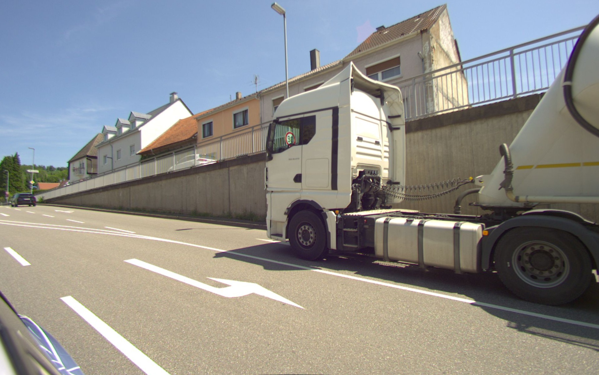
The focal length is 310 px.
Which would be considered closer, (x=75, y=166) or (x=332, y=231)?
(x=332, y=231)

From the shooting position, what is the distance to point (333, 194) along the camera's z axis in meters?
6.07

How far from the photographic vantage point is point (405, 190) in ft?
22.2

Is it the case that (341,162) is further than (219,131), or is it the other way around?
(219,131)

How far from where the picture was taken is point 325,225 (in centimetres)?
615

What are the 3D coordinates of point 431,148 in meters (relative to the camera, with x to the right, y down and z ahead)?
(3.15, -0.84, 7.18)

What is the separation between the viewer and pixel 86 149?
51.6m

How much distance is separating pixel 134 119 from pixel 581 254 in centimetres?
4266

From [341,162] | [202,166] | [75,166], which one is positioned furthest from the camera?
[75,166]

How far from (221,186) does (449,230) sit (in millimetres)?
12338

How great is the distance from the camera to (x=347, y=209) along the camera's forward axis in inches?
227

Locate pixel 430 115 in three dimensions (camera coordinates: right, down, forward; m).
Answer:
(3.15, -1.59, 7.19)

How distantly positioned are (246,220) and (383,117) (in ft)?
31.9

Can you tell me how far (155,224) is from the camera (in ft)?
46.7

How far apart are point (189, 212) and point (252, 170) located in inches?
222

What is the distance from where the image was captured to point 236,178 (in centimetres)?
1465

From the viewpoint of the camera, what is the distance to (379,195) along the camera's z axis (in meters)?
5.42

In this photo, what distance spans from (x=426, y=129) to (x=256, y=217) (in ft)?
26.6

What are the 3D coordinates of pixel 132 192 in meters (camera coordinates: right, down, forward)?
(-11.84, 0.40, 22.66)

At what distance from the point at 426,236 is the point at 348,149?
203cm

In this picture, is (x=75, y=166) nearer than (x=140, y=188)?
No

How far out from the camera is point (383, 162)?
5.35 metres

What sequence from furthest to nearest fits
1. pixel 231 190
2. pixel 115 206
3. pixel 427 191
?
1. pixel 115 206
2. pixel 231 190
3. pixel 427 191
